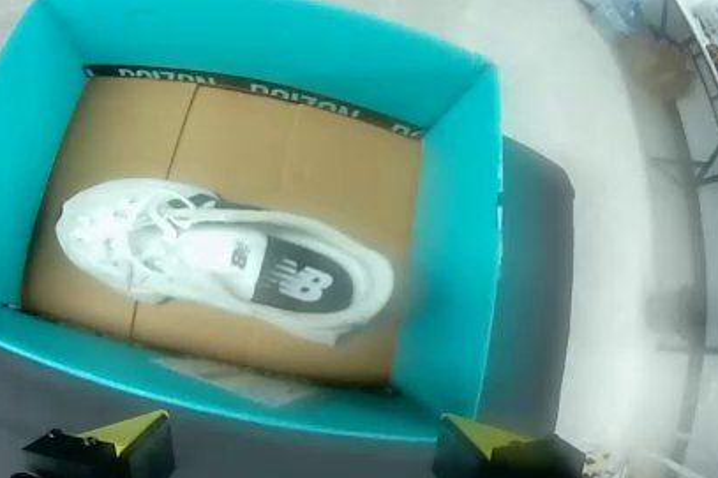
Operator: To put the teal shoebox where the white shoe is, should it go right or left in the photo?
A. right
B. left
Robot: B
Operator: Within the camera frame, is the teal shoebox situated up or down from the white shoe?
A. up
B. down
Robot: A
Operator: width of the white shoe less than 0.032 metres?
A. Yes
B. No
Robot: B
